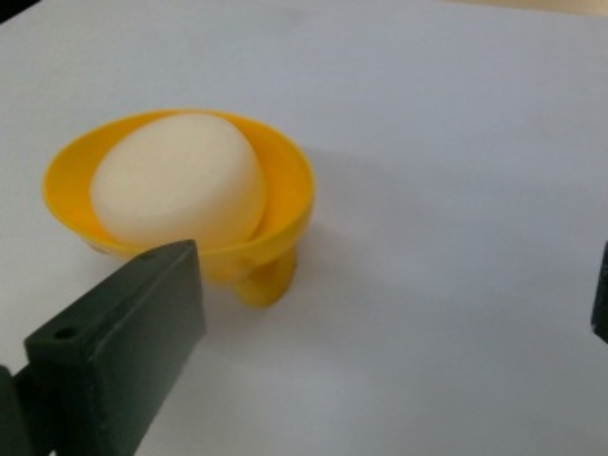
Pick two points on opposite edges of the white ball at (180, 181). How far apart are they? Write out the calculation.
Physical span ≈ 6.7 cm
Endpoints: (94, 181), (263, 181)
Apparent span = 263 - 94 = 169 px
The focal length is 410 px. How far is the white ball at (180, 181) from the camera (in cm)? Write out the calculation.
Depth = focal length × physical span / apparent span = 410 × 6.7 / 169 = 16.3 cm
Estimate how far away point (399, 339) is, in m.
0.172
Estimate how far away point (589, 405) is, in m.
0.148
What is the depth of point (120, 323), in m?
0.064
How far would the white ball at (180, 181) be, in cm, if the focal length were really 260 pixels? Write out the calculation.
Depth = focal length × physical span / apparent span = 260 × 6.7 / 169 = 10.3 cm
